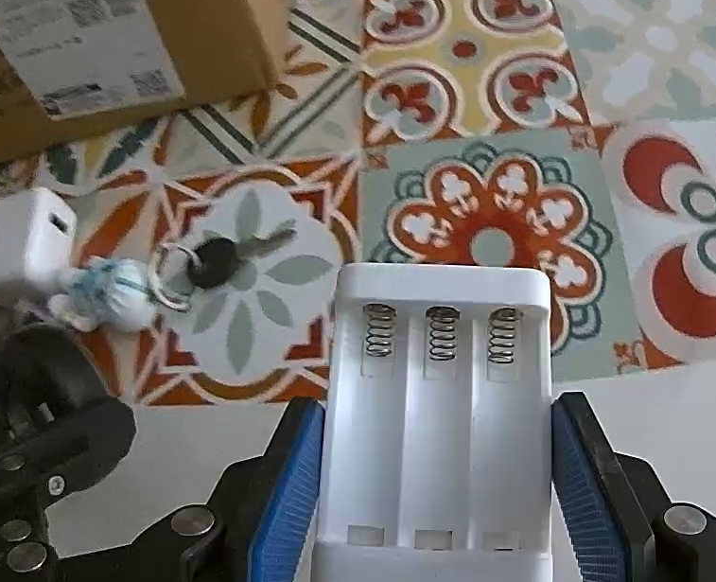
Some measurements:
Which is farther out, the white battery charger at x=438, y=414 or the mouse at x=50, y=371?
The mouse
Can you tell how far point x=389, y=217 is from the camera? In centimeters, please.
Around 21.3 centimeters
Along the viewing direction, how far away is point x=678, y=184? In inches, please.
Around 7.6 inches
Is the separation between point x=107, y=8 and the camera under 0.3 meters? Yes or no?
Yes
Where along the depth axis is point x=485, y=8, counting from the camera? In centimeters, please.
Around 24.7 centimeters
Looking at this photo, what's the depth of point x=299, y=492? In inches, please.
Around 3.8 inches
